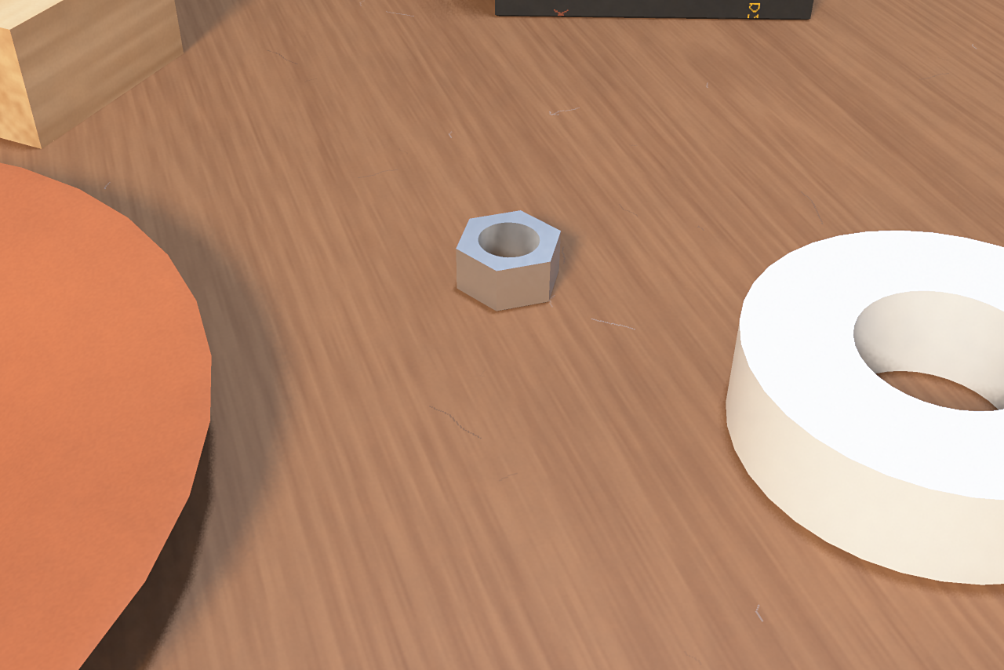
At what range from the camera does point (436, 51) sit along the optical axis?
1.084ft

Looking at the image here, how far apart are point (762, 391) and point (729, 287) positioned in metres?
0.06

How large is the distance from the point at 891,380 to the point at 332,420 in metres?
0.10

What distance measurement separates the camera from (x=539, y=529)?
7.66 inches

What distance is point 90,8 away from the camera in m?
0.29

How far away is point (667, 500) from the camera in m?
0.20

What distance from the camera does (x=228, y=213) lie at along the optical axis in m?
0.27

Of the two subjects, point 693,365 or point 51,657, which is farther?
point 693,365

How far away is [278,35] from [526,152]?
9.4cm

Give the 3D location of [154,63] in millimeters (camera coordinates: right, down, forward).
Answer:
(-93, -72, 318)

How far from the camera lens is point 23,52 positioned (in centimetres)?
27.4

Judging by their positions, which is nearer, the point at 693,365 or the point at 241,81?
the point at 693,365

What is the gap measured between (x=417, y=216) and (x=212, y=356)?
6.1cm

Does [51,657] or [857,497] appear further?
[857,497]

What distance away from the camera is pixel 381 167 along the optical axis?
282mm

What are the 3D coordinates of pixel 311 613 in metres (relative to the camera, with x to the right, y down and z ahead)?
(-0.029, 0.042, 0.181)

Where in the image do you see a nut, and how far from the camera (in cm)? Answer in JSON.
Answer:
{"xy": [508, 274], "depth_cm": 23.4}

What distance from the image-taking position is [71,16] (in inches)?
11.23
